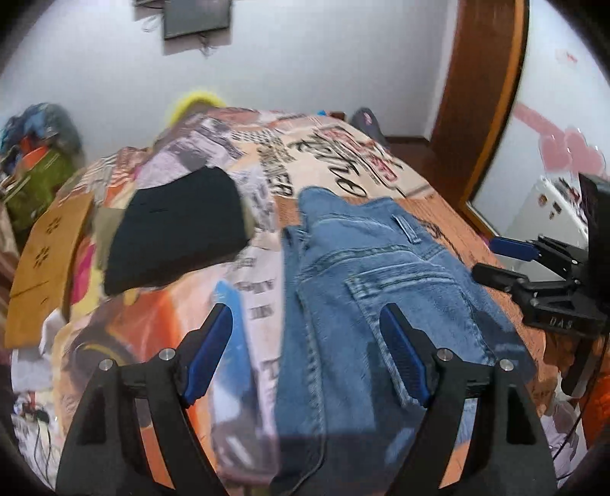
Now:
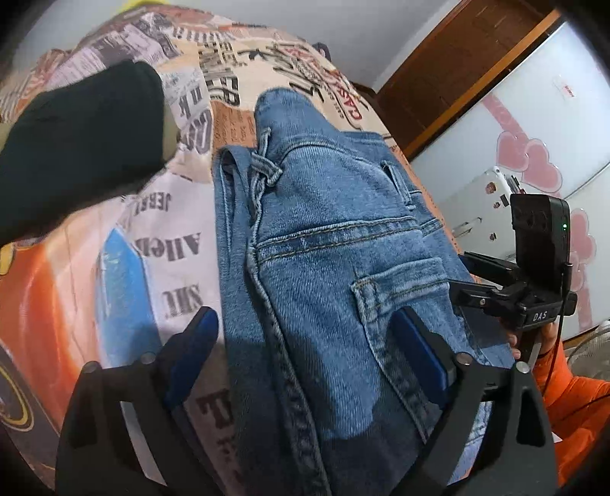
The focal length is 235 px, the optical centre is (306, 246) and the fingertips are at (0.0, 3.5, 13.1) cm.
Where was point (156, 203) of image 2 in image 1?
[247, 263]
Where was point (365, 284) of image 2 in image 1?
[354, 278]
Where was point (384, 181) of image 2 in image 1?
[378, 228]
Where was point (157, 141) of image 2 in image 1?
[241, 226]
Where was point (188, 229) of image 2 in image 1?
[267, 277]
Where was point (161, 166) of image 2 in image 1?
[247, 242]
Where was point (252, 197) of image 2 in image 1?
[298, 253]
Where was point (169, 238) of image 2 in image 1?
[255, 282]
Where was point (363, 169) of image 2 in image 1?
[358, 225]
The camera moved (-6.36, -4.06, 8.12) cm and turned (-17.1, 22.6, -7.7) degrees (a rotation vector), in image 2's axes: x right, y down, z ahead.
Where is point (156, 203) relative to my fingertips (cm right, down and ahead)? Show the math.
Same point in image 1: (247, 263)
Lens distortion: too large to triangulate
Estimated depth ≈ 13.3 cm
Right of the camera ≈ -10.1 cm
Down from the camera ≈ -2.9 cm
Offset = (right, down, depth) - fingertips = (-10.1, -2.9, 13.3) - (0.0, 3.5, 13.1) = (-10.1, -6.4, 0.2) cm
Is that point where the fingertips would close? no
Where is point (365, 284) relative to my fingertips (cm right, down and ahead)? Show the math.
Same point in image 1: (354, 278)
Lens distortion: small
With the camera's turn undone = (354, 278) rotated by (17.1, -22.6, 7.7) degrees = (260, 206)
Parallax in x = 260 - 365 = -105 px
Pixels from centre = 260 - 306 = -46 px
Depth = (focal length · move right - pixels from centre · move ahead) / parallax = (235 · (-6.36) - (-46) · 8.12) / (-105) = (-1494.6 - (-373.52)) / (-105) = -1121.08 / (-105) = 10.7 cm
Right of the camera = (x - centre x) · depth / focal length = (365 - 306) · 10.7 / 235 = 2.7 cm
Down from the camera = (y - centre y) · depth / focal length = (284 - 246) · 10.7 / 235 = 1.7 cm
Offset = (right, down, depth) - fingertips = (2.7, 1.7, 10.7) - (0.0, 3.5, 13.1) = (2.7, -1.8, -2.4) cm
Is that point where the fingertips would close? no
